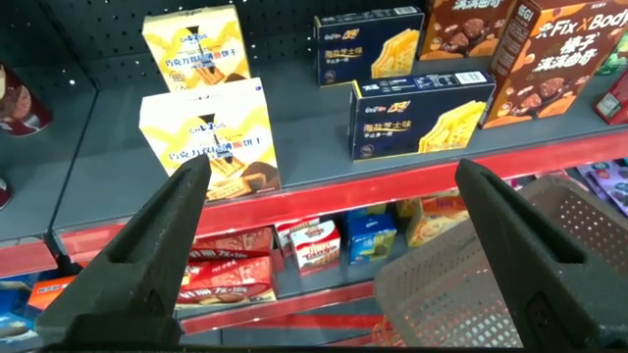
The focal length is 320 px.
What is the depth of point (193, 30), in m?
0.391
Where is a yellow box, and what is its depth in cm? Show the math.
Pixel: (192, 37)
Edge pixels: (153, 55), (242, 40)
Size in pixels = sqrt((242 - 153)^2 + (55 - 40)^2) = 90 px
Actual size ≈ 11.3 cm
Distance = focal length * actual size / size in pixels = 320 * 11.3 / 90 = 40.2 cm
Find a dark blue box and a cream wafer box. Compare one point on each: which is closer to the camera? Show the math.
Dark blue box: at (417, 113), depth ≈ 37.5 cm
Cream wafer box: at (208, 121), depth ≈ 29.1 cm
Compare the depths: 29.1 < 37.5
Closer: cream wafer box
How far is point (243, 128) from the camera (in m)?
0.308
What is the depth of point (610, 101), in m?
0.446
